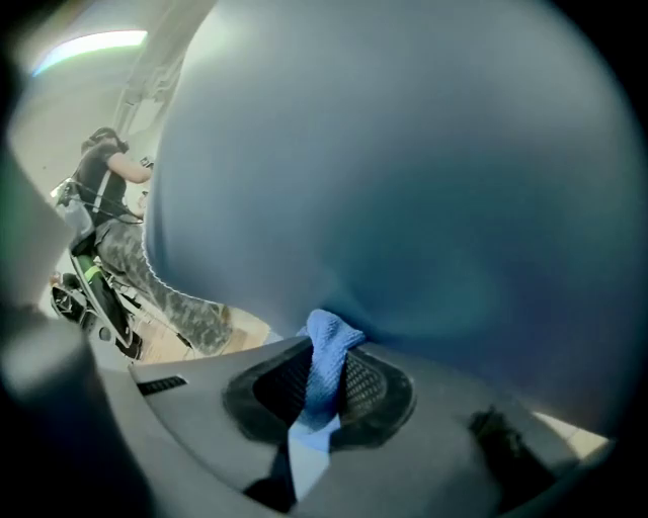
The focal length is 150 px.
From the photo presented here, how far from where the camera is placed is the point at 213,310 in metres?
0.82

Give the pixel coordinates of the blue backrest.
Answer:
(406, 183)

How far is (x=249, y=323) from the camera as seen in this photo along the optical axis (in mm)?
883

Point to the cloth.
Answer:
(326,354)
